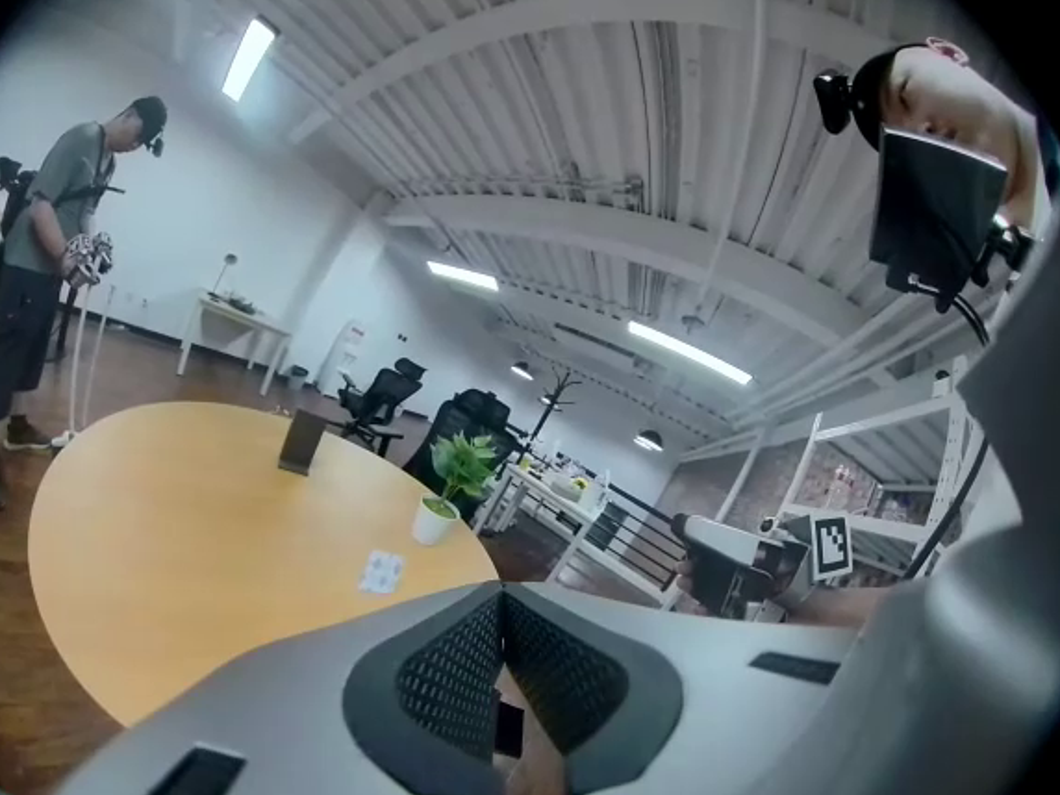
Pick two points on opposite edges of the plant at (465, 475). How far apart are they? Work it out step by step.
Real span ≈ 12.7 cm
Edges: (439, 474), (491, 476)
Span in pixels = √((491 - 439)² + (476 - 474)²) = 52 px
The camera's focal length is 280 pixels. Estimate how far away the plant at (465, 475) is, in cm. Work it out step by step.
Distance from the camera = focal length · real span / span in pixels = 280 · 12.7 / 52 = 68.4 cm
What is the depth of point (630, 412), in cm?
527.5
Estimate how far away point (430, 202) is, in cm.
272.7
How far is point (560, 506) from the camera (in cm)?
207.4
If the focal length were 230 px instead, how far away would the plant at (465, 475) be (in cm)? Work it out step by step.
Distance from the camera = focal length · real span / span in pixels = 230 · 12.7 / 52 = 56.2 cm
